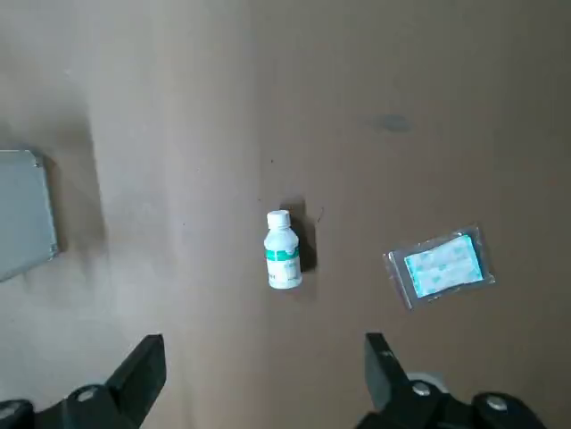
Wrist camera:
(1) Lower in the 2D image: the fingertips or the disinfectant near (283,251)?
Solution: the fingertips
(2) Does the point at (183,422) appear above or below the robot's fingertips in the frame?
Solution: below
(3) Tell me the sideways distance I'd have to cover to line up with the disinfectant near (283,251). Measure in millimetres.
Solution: 3 to the right
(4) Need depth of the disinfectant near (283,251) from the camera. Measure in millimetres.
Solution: 444
